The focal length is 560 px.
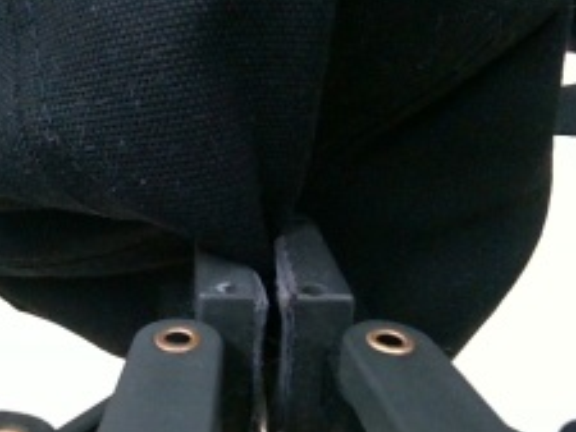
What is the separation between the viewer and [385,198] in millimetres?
114

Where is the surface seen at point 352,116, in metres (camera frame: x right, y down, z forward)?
(0.010, -0.016, 0.094)

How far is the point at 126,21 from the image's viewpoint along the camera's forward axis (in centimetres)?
6.8

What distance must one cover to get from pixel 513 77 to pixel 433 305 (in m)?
0.052

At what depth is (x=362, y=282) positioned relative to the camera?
0.417ft

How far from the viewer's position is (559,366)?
0.293m

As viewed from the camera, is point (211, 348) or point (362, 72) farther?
point (362, 72)

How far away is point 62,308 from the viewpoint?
0.137 meters

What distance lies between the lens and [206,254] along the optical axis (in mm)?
87

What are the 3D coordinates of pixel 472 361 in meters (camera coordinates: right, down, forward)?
(0.089, 0.072, 0.296)

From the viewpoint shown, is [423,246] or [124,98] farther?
[423,246]

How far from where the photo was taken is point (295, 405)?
8.2 centimetres

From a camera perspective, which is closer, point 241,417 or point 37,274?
point 241,417

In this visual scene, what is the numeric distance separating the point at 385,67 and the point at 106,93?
0.043m

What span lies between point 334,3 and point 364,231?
0.188ft

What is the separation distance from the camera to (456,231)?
121mm

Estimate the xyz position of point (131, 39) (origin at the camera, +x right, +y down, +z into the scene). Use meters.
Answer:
(-0.020, -0.023, 0.068)

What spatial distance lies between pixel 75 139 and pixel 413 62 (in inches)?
2.07

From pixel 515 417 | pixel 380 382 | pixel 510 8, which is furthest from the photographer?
pixel 515 417

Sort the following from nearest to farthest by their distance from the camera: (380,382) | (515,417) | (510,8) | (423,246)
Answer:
(380,382), (510,8), (423,246), (515,417)

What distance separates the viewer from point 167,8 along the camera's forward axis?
6.7 centimetres

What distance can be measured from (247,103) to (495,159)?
55 millimetres

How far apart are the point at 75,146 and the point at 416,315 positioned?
0.283 feet
